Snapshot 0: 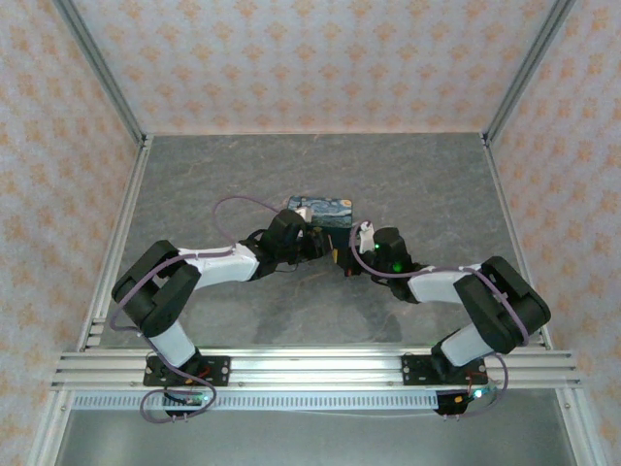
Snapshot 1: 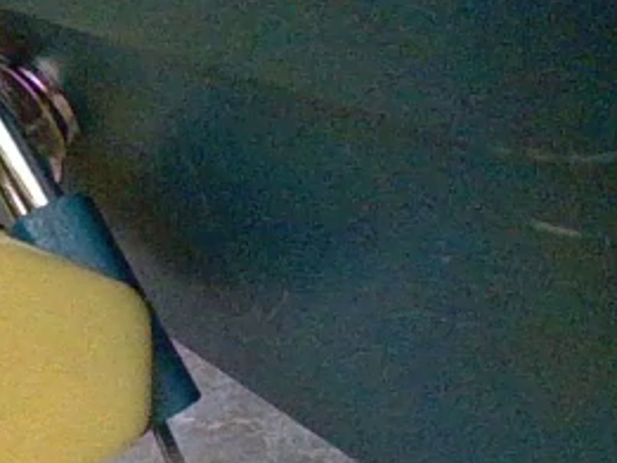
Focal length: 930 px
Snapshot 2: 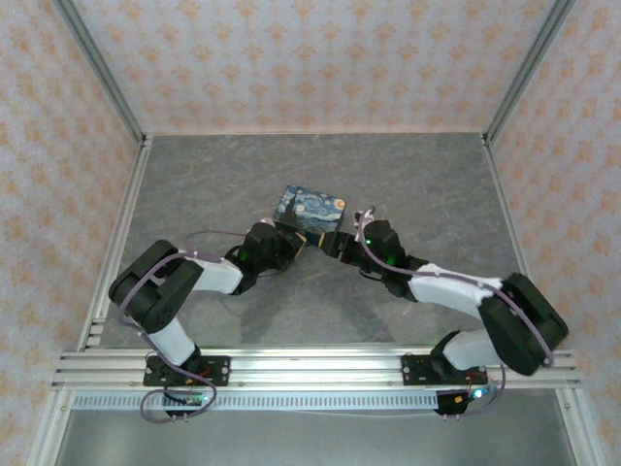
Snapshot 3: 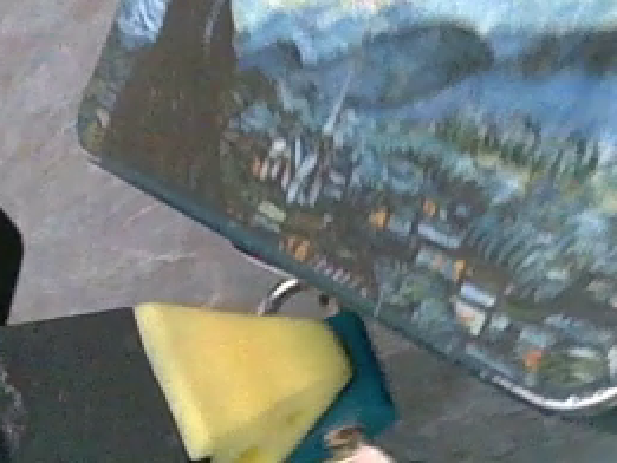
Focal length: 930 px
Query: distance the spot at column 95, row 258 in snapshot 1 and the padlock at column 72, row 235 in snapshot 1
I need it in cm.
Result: 0.3 centimetres
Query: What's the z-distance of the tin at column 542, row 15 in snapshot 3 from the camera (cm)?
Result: 13.6 centimetres
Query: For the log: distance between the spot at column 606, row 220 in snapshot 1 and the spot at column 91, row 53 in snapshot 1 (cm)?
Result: 5.3 centimetres
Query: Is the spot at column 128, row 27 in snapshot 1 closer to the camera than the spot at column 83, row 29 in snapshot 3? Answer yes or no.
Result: Yes
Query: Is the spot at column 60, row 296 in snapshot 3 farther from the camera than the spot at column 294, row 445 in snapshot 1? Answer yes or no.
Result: Yes
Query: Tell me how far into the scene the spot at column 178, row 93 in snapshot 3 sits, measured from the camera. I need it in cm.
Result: 20.6 centimetres
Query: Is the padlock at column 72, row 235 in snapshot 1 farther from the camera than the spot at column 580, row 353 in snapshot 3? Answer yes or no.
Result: No
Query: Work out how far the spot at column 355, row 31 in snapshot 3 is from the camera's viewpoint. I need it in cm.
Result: 16.6 centimetres
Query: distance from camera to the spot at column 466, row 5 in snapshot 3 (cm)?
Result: 14.8 centimetres
